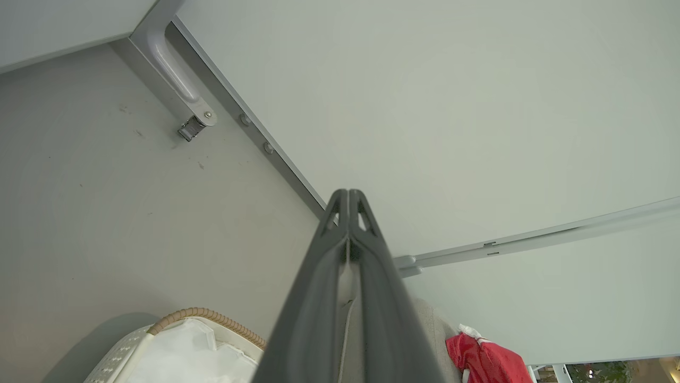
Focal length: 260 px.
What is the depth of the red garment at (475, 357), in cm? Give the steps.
True size ~ 13.7 cm
Endpoints: (450, 357), (520, 357)
Size in pixels = 520 - 450 = 70 px
Depth = focal length * true size / size in pixels = 260 * 13.7 / 70 = 50.9 cm
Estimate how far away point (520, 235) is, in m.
0.769
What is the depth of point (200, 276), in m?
0.498
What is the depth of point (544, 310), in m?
0.971
